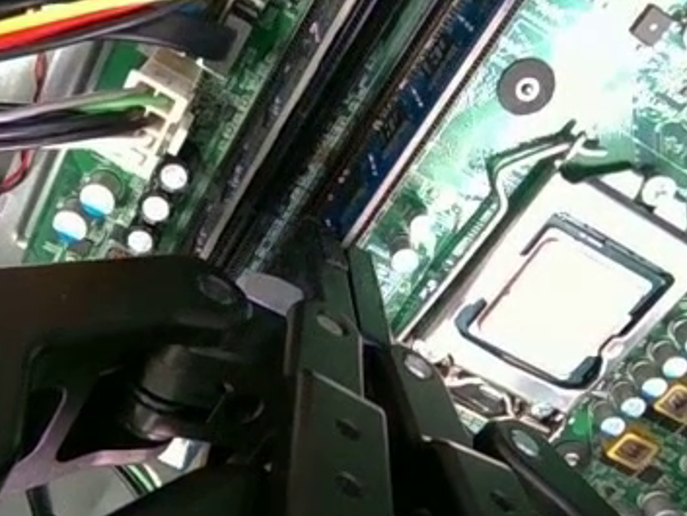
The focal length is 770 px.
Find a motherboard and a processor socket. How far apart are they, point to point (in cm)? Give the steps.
Motherboard: pixel (596, 131), depth ≈ 16.6 cm
Processor socket: pixel (578, 271), depth ≈ 17.9 cm
Difference in the image plane ≈ 3.0 cm
Depth difference = 17.9 − 16.6 = 1.3 cm
Distance = √(difference in the image plane² + depth difference²) = √(3.0² + 1.3²) = 3.3 cm
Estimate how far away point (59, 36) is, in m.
0.115
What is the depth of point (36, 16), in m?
0.112
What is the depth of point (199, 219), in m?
0.170
